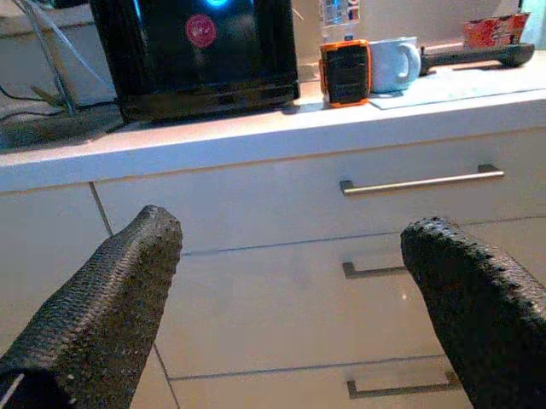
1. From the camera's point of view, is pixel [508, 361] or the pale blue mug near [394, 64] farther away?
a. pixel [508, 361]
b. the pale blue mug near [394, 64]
b. the pale blue mug near [394, 64]
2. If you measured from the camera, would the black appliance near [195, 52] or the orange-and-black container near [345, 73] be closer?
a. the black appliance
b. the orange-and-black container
b. the orange-and-black container
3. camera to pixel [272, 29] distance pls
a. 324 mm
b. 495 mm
b. 495 mm
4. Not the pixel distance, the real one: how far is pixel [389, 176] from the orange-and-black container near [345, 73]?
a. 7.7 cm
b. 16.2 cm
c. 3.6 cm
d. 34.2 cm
b. 16.2 cm
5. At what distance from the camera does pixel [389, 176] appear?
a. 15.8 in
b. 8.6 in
a. 15.8 in
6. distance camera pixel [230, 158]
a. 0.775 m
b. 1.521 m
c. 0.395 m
c. 0.395 m
